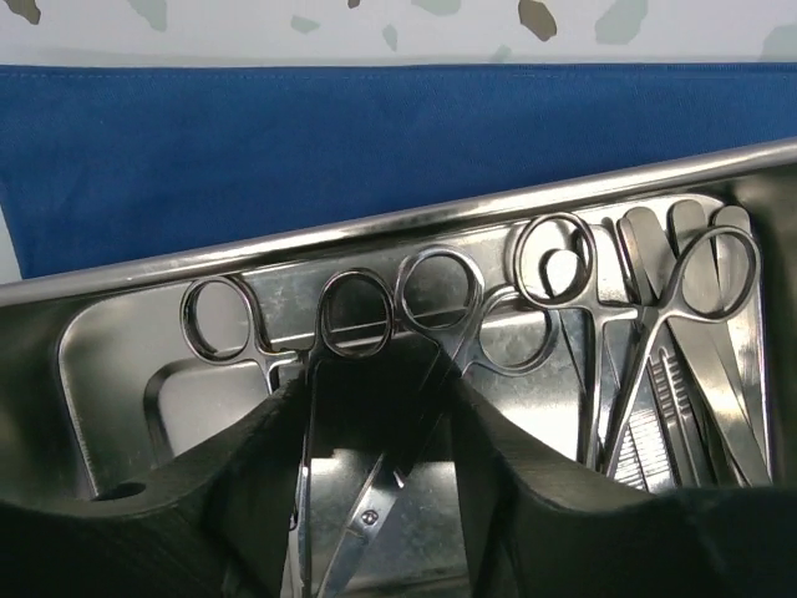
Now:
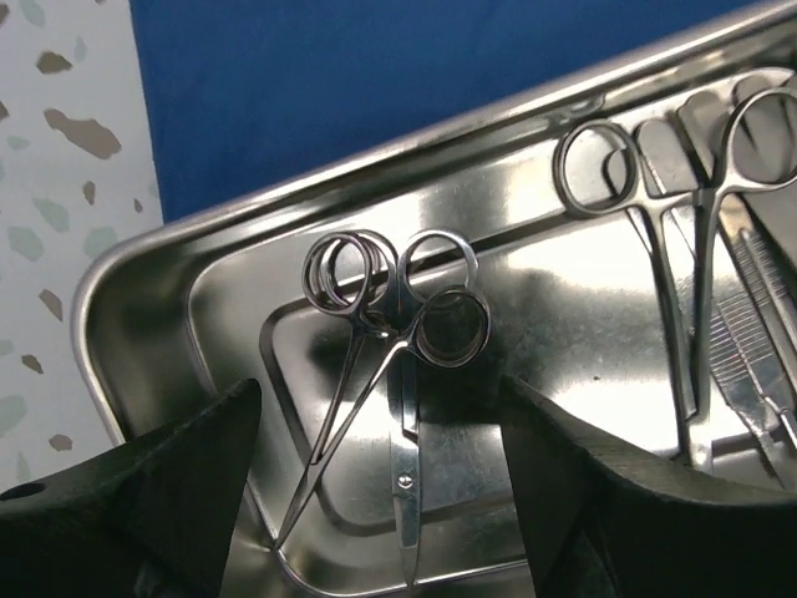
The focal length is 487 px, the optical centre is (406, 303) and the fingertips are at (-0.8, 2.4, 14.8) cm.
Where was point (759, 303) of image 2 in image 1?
[665, 419]
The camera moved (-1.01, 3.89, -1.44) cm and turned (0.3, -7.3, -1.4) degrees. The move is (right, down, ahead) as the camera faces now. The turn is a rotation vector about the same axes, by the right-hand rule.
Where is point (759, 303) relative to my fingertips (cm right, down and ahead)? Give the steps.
In image 1: (665, 419)
Lens distortion: small
Without the rotation = (665, 419) rotated by (-0.3, 7.3, 1.4) degrees = (748, 439)
Parallax in y = 439 − 303 = 136 px
Pixels from centre = 439 − 303 = 136 px
Depth = (focal length × move down − pixels from centre × move ahead) ÷ parallax = (487 × 3.89 − 136 × (-1.44)) ÷ 136 = (1894.43 − (-195.84)) ÷ 136 = 2090.27 ÷ 136 = 15.4 cm
Right of the camera = (x − centre x) × depth ÷ focal length = (759 − 406) × 15.4 ÷ 487 = 11.2 cm
Down from the camera = (y − centre y) × depth ÷ focal length = (303 − 303) × 15.4 ÷ 487 = 0.0 cm
From the fingertips = (right, down, depth) − fingertips = (11.2, 0.0, 15.4) − (-0.8, 2.4, 14.8) = (12.0, -2.4, 0.6) cm
Between the fingers? no
